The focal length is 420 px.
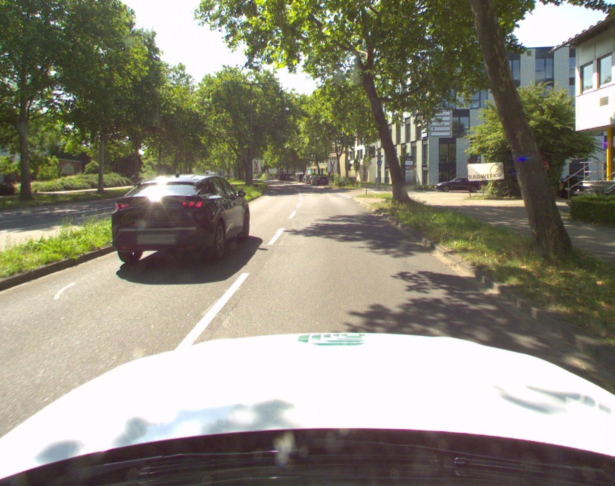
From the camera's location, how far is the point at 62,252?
8374 millimetres

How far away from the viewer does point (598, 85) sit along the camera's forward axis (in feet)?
63.5

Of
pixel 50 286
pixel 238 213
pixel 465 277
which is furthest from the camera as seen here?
pixel 238 213

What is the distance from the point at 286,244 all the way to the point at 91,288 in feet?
14.6

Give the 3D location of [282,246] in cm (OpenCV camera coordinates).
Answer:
(-55, 6, 960)

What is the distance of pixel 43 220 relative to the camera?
17825 millimetres

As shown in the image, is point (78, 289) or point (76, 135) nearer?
point (78, 289)

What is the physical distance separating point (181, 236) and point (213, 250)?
907mm

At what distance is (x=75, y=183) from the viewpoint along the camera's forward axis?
169 ft

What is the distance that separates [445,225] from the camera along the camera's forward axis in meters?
11.3

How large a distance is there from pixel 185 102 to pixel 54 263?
45539 mm

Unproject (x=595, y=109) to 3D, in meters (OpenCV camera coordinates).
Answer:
(14.65, -6.61, 19.78)

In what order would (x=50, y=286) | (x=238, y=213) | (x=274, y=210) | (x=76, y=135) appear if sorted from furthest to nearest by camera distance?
(x=76, y=135)
(x=274, y=210)
(x=238, y=213)
(x=50, y=286)

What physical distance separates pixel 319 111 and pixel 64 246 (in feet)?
147

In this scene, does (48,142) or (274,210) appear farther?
(48,142)

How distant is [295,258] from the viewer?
8259 mm

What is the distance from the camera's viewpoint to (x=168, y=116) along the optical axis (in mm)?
42151

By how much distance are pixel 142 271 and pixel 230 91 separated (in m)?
41.0

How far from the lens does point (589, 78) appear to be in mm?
20743

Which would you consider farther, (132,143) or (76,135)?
(132,143)

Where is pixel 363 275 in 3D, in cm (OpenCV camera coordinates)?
(88, 47, 667)

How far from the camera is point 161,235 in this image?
21.6 ft

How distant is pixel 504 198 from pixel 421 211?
1375 cm
